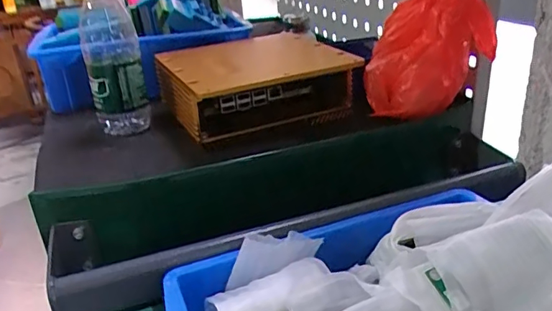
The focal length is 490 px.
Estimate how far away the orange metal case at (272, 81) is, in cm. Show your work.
Endpoints: (162, 98), (365, 64)
True span ~ 24.0 cm
Apparent span = sqrt((365 - 162)**2 + (98 - 64)**2) = 206 px
Depth = focal length * true span / apparent span = 490 * 24.0 / 206 = 57.1 cm
